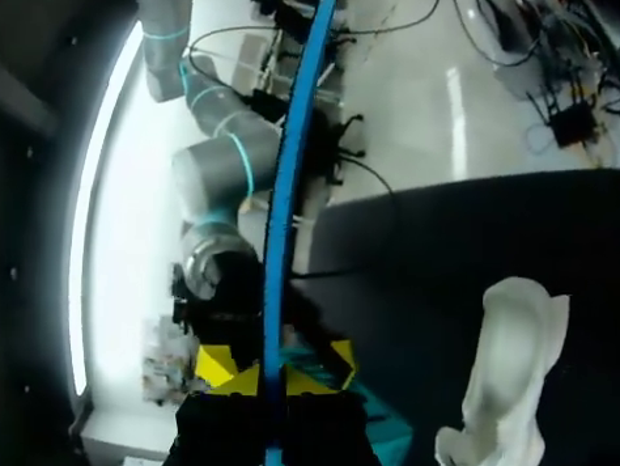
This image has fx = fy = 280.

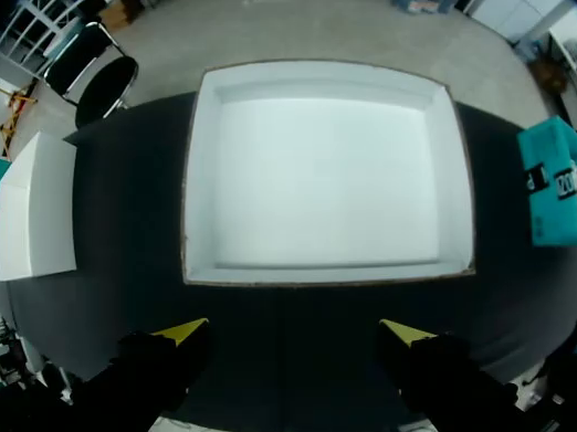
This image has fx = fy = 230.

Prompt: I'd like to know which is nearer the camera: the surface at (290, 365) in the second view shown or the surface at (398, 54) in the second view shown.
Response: The surface at (290, 365) in the second view shown, I think.

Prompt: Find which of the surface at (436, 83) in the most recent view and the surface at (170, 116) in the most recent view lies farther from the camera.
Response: I think the surface at (170, 116) in the most recent view.

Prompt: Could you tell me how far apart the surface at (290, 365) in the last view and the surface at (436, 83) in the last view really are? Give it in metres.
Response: Just about 0.51 meters.

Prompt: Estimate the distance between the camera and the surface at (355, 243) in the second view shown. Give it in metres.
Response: I'd say 0.34 meters.

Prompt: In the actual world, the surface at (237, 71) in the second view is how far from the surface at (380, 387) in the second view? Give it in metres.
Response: Close to 0.57 meters.

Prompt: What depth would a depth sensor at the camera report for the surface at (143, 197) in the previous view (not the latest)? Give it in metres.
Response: Somewhere near 2.62 meters.

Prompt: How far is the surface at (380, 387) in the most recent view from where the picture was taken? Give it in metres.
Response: Somewhere near 0.31 meters.

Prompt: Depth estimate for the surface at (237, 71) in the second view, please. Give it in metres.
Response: Approximately 0.28 meters.

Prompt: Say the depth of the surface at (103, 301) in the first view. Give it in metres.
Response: Looks like 2.45 meters.

